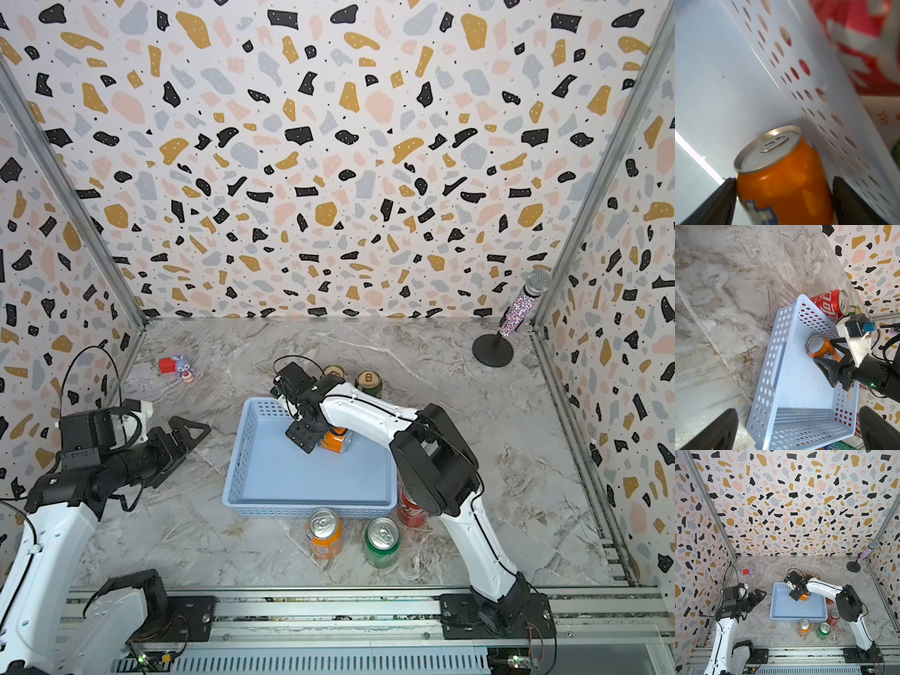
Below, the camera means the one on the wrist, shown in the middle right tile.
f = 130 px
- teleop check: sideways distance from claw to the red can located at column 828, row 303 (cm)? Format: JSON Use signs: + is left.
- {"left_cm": -6.6}
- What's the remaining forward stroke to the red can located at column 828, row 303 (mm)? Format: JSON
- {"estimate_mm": 213}
